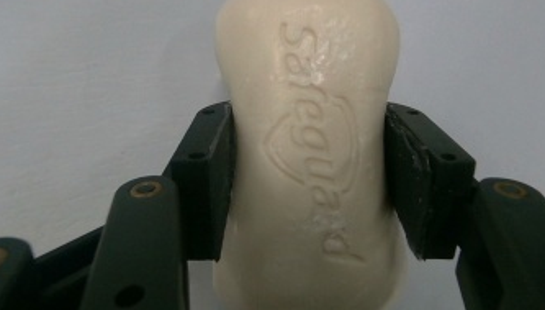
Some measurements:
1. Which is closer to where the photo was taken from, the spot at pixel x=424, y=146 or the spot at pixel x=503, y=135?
spot at pixel x=424, y=146
